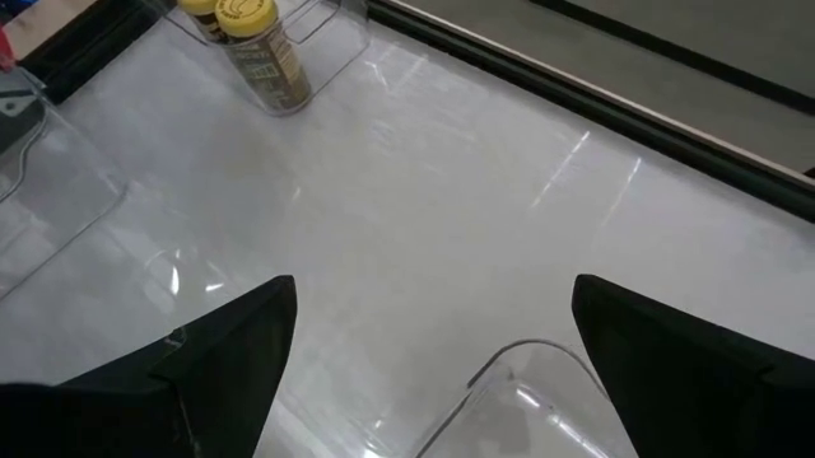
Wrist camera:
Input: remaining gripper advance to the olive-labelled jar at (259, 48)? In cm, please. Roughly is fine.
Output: Estimated 29 cm.
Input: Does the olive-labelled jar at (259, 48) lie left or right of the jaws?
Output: I'd say left.
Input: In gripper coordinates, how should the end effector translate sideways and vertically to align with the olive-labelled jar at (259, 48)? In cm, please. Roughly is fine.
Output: The gripper should go 14 cm to the left and 8 cm up.
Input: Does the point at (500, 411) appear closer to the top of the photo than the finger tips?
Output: No.
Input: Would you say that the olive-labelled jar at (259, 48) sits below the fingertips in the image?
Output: No.
